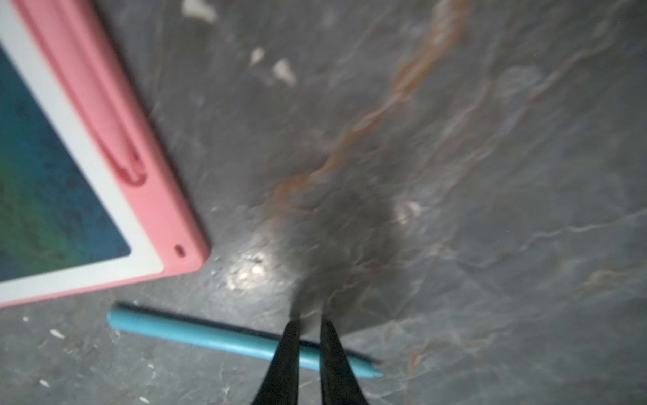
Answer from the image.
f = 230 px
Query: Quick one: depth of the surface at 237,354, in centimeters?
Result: 10.5cm.
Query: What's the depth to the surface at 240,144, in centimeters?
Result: 6.7cm.
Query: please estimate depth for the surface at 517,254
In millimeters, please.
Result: 74mm.
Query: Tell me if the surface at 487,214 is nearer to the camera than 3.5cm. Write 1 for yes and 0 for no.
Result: 0
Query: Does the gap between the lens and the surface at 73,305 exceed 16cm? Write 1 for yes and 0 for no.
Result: 0
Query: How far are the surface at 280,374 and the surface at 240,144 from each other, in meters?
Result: 0.064m.
